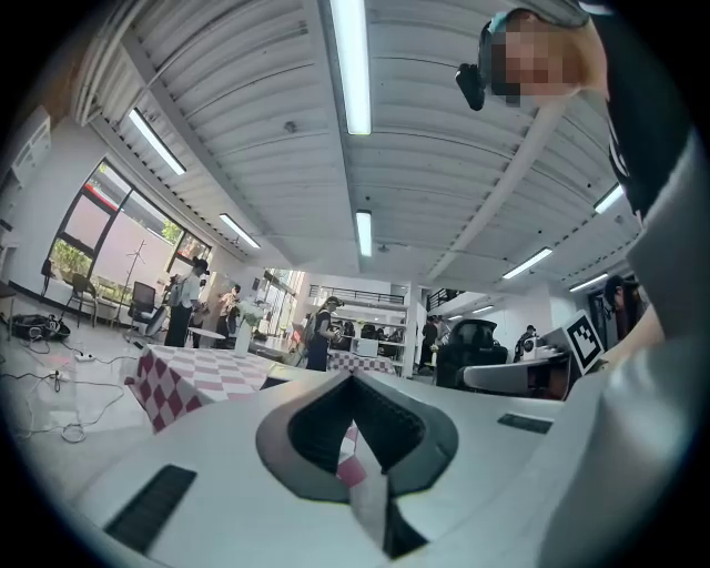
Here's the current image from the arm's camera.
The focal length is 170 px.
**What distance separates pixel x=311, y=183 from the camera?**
2.15m

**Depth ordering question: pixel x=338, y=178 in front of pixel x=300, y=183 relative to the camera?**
yes

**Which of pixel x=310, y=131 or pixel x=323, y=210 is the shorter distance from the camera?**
pixel x=310, y=131

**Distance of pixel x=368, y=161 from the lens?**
1.73m

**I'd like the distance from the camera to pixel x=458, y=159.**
1.44m

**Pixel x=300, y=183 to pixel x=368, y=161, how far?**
1.06m

